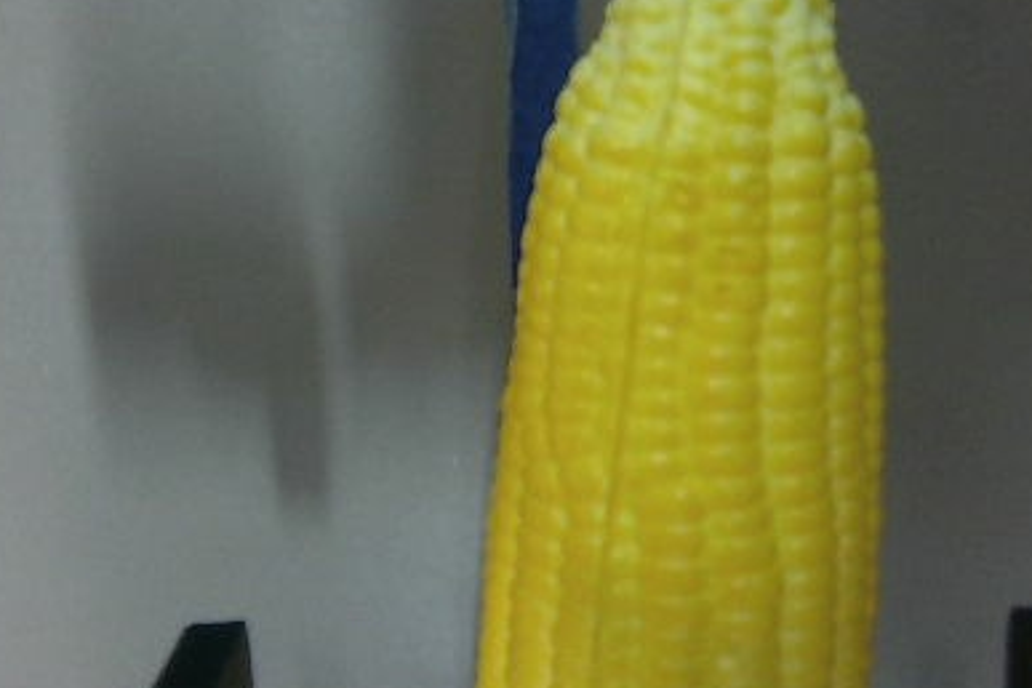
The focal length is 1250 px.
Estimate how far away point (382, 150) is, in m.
0.18
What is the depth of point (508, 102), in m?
0.18
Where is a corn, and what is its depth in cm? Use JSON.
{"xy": [681, 582], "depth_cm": 14.2}
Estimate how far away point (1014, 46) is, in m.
0.18
